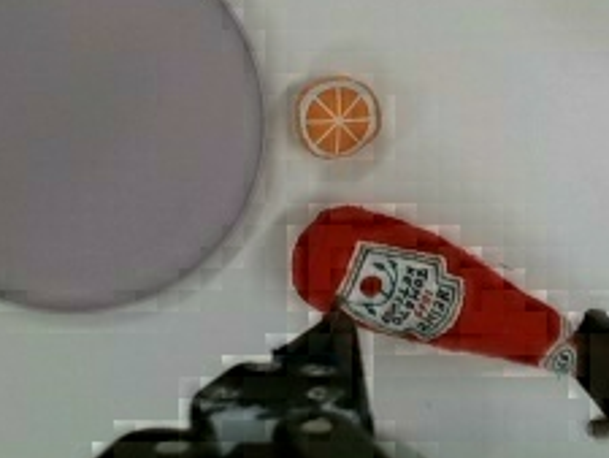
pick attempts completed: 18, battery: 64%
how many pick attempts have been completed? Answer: 18 pick attempts
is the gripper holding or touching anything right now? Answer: its black fingers are at the red ketchup bottle, one by its side and one near its cap end.
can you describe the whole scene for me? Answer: a pale, plain surface holds a red ketchup bottle with a white label and a small round orange slice above it. part of a large, round, greyish purple object that looks like a plate fills the upper left. black gripper fingers come in from the bottom and the right edge, next to the bottle.
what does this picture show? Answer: a black gripper is at a red toy-like ketchup bottle on a pale surface, with a small orange slice and a round greyish purple object nearby.
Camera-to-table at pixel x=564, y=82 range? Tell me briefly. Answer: Roughly 55.3cm.
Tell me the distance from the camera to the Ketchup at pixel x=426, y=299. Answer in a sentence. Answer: It's about 51.2cm away.
